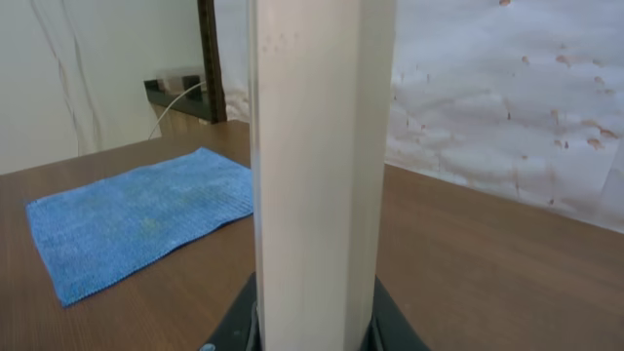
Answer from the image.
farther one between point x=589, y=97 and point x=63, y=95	Point x=63, y=95
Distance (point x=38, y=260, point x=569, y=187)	63.1 cm
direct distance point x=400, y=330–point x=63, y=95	159.7 cm
